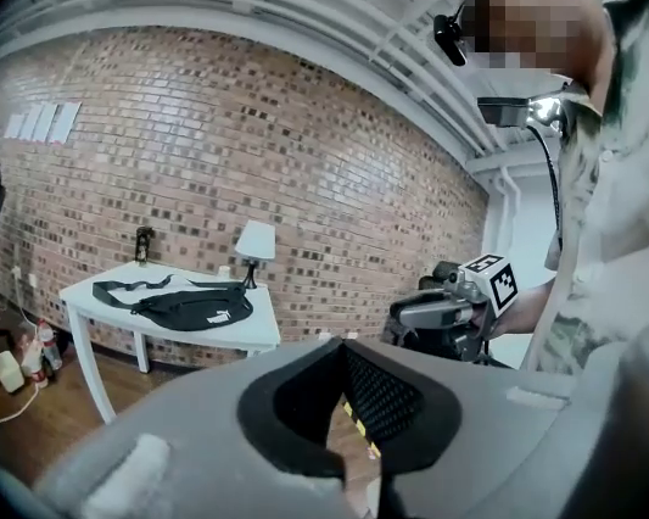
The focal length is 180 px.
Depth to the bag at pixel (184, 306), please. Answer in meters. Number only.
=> 0.51
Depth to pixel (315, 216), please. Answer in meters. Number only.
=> 1.18
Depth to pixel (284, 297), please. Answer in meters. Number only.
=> 1.20
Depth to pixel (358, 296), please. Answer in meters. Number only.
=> 1.41
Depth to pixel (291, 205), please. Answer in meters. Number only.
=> 1.11
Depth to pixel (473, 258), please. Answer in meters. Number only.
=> 2.04
